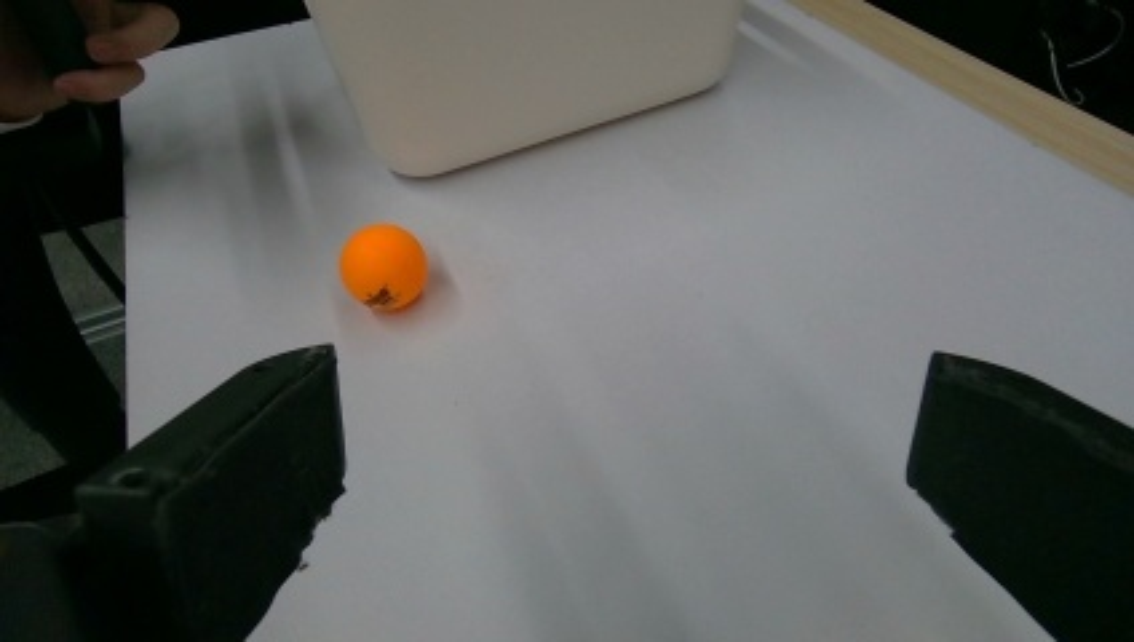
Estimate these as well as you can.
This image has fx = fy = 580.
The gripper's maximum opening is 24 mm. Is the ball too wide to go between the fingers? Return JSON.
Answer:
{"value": true}
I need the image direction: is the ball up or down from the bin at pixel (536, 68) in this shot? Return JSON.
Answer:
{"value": "down"}
